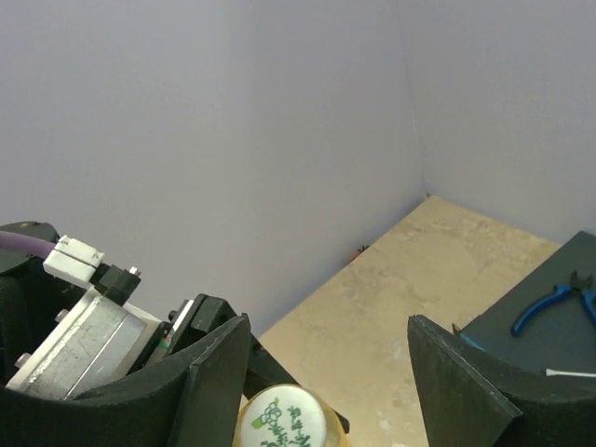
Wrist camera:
<question>Has the point at x=583, y=360 got more than 27 inches of space between it and the camera?</question>
<answer>No</answer>
<question>Has the point at x=521, y=211 got more than 50 inches of space between it and the camera?</question>
<answer>No</answer>
<question>Has the point at x=92, y=278 got more than 5 inches of space between it and the camera?</question>
<answer>Yes</answer>
<question>Has the point at x=148, y=377 got more than 2 inches of space between it and the camera?</question>
<answer>Yes</answer>
<question>Has the point at x=278, y=319 got more than 16 inches of space between it and the camera?</question>
<answer>Yes</answer>
<question>Has the point at x=8, y=196 got more than 30 inches of space between it and the camera?</question>
<answer>No</answer>
